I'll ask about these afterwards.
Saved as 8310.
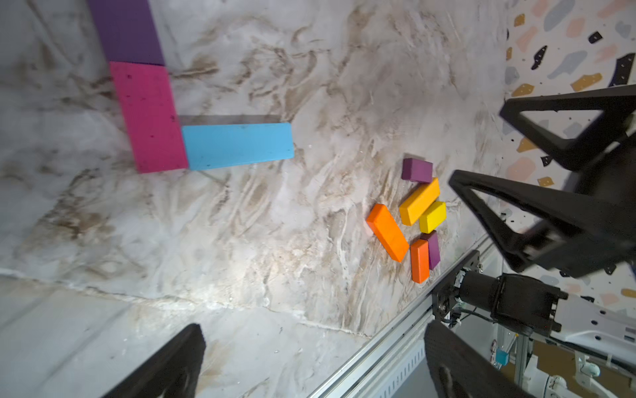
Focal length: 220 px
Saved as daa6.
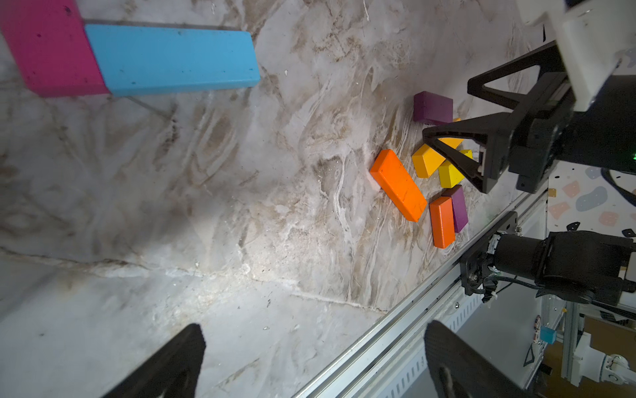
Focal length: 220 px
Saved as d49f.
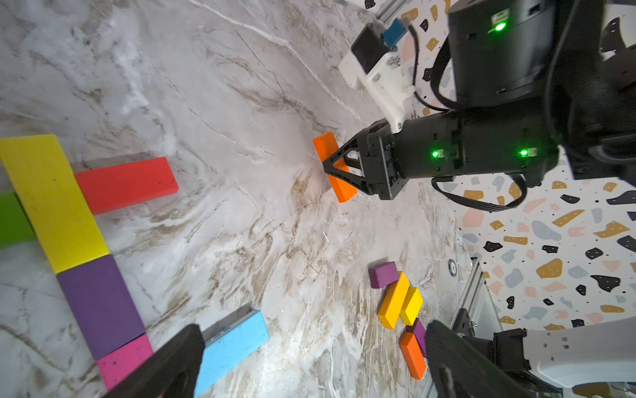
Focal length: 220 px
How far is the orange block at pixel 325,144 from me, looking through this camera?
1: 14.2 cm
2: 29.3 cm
2: 29.3 cm
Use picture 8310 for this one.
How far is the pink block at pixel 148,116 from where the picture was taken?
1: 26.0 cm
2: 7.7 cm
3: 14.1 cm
3: 14.1 cm
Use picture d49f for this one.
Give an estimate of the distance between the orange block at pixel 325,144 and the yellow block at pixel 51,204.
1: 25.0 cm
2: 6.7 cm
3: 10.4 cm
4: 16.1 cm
1: 25.0 cm
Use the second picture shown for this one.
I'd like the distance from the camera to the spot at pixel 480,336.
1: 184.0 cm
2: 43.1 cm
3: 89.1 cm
2: 43.1 cm
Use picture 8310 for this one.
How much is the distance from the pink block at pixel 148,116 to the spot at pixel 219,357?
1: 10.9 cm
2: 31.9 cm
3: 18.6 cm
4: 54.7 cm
3: 18.6 cm
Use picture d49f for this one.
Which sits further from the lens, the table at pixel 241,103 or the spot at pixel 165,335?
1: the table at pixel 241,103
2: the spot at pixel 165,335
1: the table at pixel 241,103
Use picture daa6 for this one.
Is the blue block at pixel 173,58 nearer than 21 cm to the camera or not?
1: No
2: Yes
2: Yes
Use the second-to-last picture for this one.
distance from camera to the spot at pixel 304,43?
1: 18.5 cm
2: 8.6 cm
1: 18.5 cm
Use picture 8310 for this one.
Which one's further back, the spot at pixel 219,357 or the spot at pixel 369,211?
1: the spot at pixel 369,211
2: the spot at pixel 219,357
1: the spot at pixel 369,211
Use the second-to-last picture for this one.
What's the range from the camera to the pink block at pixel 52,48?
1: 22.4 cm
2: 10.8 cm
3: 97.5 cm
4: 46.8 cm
2: 10.8 cm
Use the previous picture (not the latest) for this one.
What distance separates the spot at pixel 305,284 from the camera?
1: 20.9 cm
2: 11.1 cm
1: 20.9 cm
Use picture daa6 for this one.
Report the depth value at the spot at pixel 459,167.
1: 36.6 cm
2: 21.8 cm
2: 21.8 cm
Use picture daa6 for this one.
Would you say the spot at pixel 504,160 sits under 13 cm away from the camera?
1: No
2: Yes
1: No
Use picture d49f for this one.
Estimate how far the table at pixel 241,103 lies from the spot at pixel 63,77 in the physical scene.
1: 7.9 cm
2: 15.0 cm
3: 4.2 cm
2: 15.0 cm
